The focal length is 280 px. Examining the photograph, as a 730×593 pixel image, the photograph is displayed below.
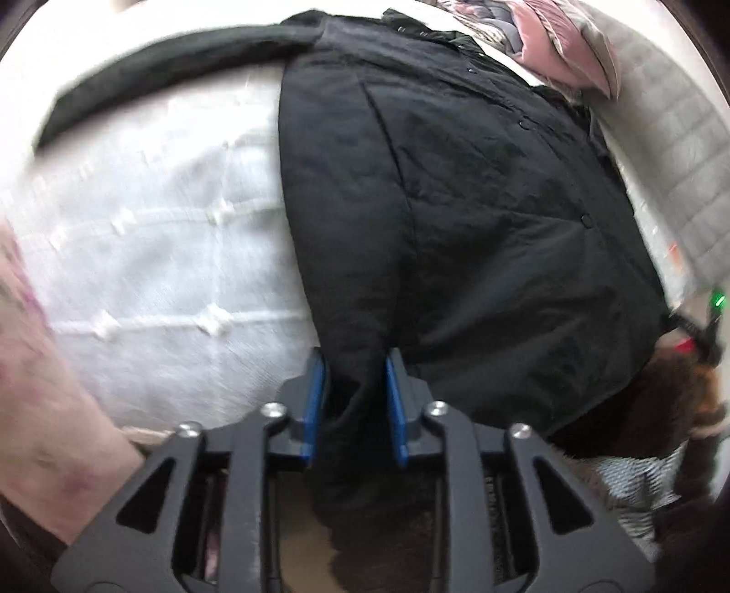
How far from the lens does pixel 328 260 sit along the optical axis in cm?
13.1

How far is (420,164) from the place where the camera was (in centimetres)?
17.3

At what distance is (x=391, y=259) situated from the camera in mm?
138

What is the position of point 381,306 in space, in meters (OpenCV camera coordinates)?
(0.013, 0.006, 0.125)

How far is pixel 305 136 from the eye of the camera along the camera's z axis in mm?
161

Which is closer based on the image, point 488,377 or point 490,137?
point 488,377

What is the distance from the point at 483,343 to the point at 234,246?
0.155 m

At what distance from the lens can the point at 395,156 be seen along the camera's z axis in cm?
16.9

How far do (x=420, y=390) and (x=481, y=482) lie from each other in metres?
0.040

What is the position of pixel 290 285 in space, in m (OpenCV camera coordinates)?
(-0.035, -0.003, 0.154)

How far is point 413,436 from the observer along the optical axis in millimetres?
72

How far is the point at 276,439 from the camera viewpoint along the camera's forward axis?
71 millimetres

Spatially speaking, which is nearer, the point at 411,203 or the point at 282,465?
the point at 282,465

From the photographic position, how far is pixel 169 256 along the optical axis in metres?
0.144

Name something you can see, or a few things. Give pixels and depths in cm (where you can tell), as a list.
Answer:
- white bedspread [159,256]: 14.2 cm
- grey padded headboard [675,150]
- large black padded coat [456,191]: 17.3 cm

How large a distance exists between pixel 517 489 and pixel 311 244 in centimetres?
12.9

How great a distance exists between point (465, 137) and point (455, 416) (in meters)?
0.215
